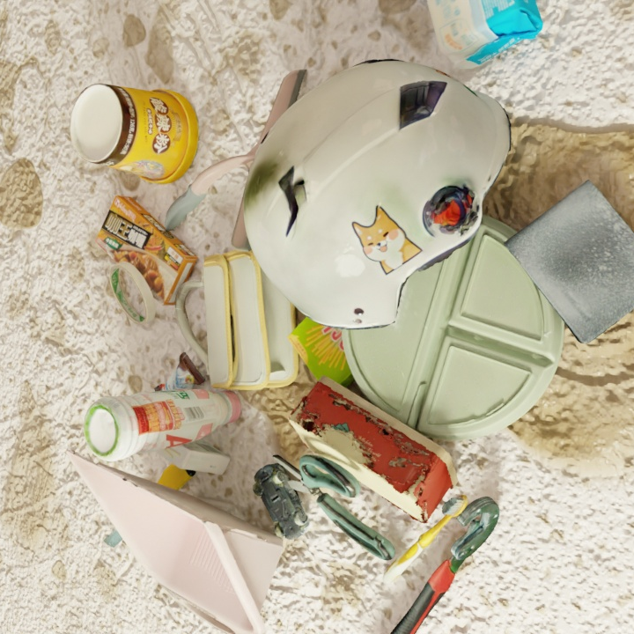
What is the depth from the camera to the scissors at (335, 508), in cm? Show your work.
Opposite edges: (301, 457), (394, 556)
Real span across the view ≈ 14.4 cm
Span in the image = √((394 - 301)² + (556 - 457)²) = 136 px
Focal length ≈ 810 px
Distance = focal length × real span / span in the image = 810 × 14.4 / 136 = 85.8 cm
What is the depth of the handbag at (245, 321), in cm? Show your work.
Opposite edges: (237, 250), (237, 390)
Real span across the view ≈ 16.7 cm
Span in the image = 390 - 250 = 140 px
Distance = focal length × real span / span in the image = 810 × 16.7 / 140 = 96.6 cm
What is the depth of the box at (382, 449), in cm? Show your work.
Opposite edges: (300, 400), (445, 494)
Real span across the view ≈ 17.6 cm
Span in the image = √((445 - 300)² + (494 - 400)²) = 173 px
Distance = focal length × real span / span in the image = 810 × 17.6 / 173 = 82.4 cm
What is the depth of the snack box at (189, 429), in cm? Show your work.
Opposite edges: (98, 402), (237, 419)
Real span across the view ≈ 17.3 cm
Span in the image = √((237 - 98)² + (419 - 402)²) = 140 px
Distance = focal length × real span / span in the image = 810 × 17.3 / 140 = 100.1 cm
